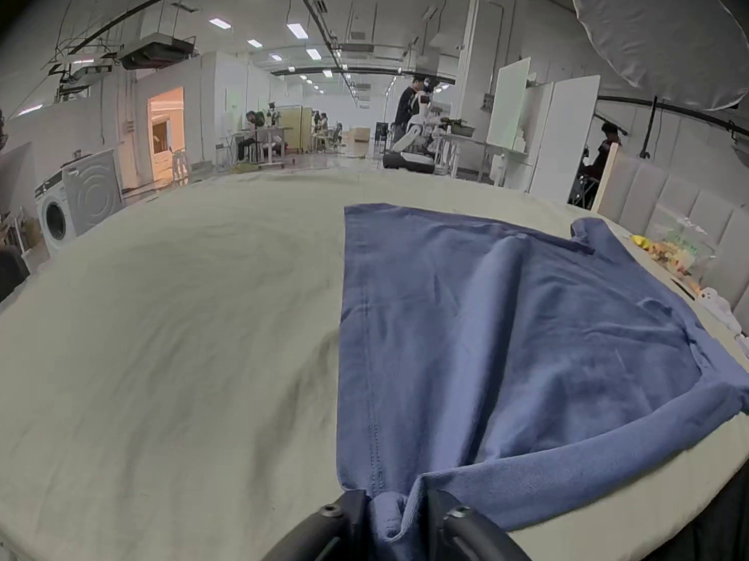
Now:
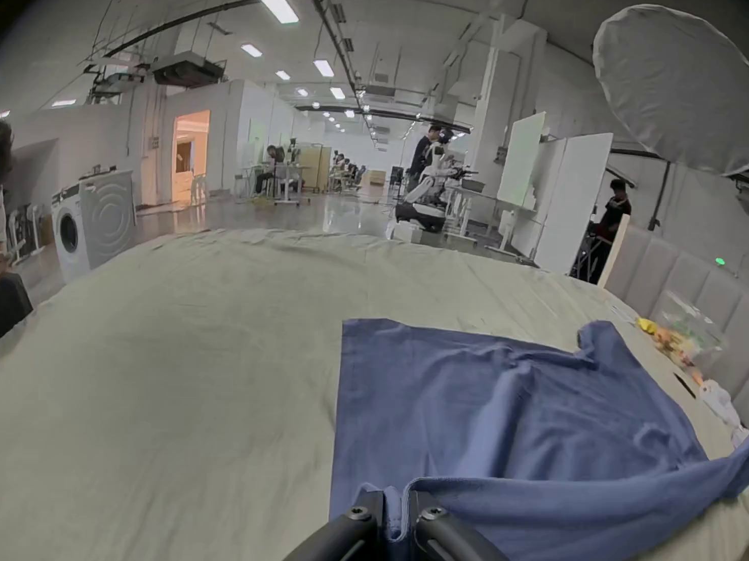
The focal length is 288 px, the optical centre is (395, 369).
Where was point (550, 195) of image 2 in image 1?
[540, 137]
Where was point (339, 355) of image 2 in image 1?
[343, 226]
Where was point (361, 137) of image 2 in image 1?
[342, 97]
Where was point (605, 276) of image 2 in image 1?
[598, 203]
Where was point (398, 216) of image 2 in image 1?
[387, 166]
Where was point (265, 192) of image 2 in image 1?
[247, 158]
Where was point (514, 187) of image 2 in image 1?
[503, 132]
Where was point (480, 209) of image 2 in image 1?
[469, 156]
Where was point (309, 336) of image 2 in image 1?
[313, 218]
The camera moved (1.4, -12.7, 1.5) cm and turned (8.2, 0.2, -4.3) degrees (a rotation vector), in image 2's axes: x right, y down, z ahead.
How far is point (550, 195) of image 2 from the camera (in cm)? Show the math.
Same point in image 1: (540, 137)
Lens distortion: too large to triangulate
Depth ≈ 281.9 cm
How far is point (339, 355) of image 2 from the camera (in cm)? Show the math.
Same point in image 1: (343, 226)
Lens distortion: too large to triangulate
Depth ≈ 36.4 cm
